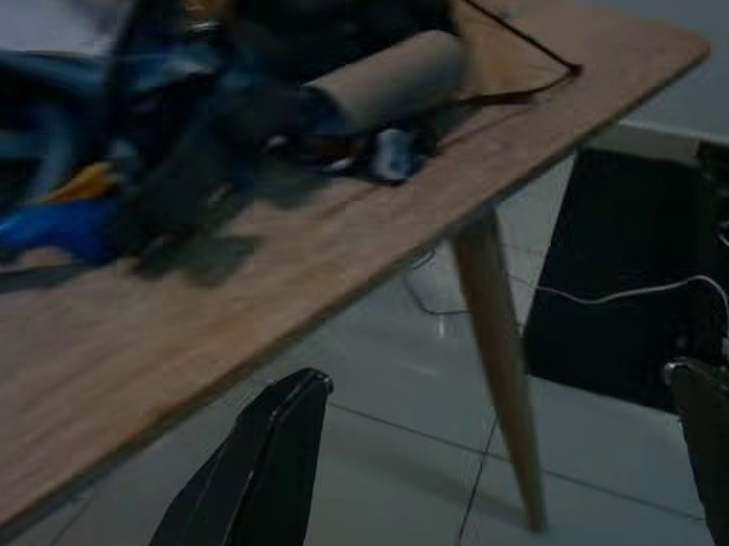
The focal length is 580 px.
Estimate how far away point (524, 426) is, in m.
0.644
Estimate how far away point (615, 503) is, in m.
0.934
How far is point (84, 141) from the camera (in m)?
0.223
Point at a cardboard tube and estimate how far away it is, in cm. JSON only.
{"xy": [410, 77], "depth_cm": 25.8}
